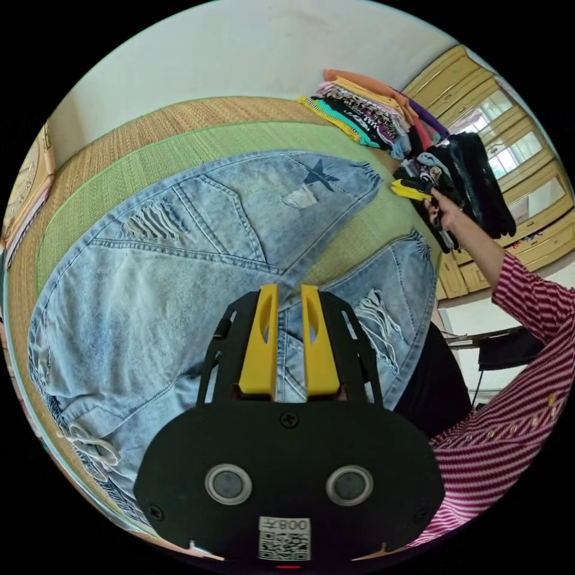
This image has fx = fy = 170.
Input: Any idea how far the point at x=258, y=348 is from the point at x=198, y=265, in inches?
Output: About 6.4 inches, straight-line.
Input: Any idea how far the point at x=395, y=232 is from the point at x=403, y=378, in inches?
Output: About 13.7 inches, straight-line.
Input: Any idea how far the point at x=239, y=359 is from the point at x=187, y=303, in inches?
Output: About 5.6 inches, straight-line.
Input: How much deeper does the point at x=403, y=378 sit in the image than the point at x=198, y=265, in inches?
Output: About 2.3 inches further away.
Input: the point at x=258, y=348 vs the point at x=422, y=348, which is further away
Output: The point at x=422, y=348, I'd say.
